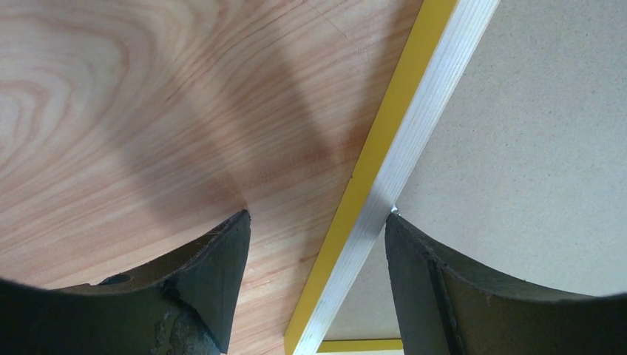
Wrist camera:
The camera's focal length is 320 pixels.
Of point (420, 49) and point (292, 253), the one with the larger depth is point (292, 253).
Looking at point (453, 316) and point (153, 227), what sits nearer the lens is point (453, 316).
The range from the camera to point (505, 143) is 15.0 cm.
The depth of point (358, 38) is 11.6 cm.
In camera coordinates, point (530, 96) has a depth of 13.8 cm.
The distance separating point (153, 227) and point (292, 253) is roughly 6.9 cm.
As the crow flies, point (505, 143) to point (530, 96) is 2.3 cm.
